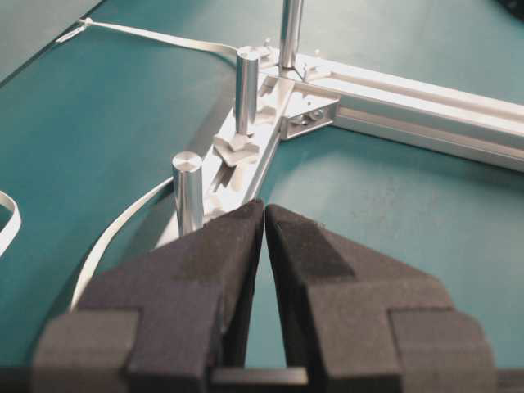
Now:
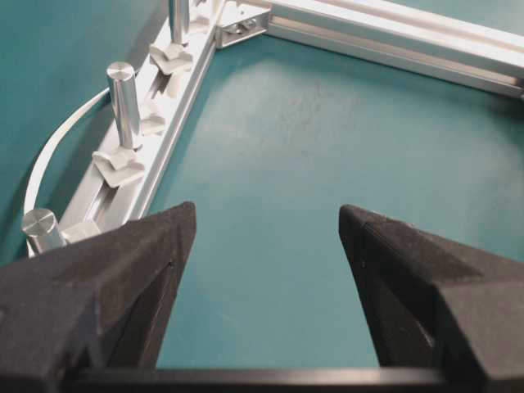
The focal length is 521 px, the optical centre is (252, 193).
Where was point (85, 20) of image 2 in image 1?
[146, 111]
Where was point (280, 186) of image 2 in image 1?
hidden
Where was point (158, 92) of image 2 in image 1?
[220, 186]
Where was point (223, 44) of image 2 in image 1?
[288, 136]
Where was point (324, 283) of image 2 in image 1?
out of view
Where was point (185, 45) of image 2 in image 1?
[250, 136]
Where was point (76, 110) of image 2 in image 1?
[132, 202]
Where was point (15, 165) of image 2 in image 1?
[64, 261]
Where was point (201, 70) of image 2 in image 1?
[266, 161]
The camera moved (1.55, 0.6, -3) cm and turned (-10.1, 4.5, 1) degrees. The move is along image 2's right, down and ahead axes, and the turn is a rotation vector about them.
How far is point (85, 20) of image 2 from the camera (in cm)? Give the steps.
Match in image 1: (146, 111)
Lens distortion: small
Without the rotation = (146, 111) rotated by (10.1, -4.5, -1) degrees = (94, 13)
Parallax in x = 94 - 85 = 9 px, too small to triangulate
Estimated depth ≈ 36.3 cm
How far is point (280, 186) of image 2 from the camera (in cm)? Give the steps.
Match in image 1: hidden, so can't triangulate
Estimated depth ≈ 30.7 cm
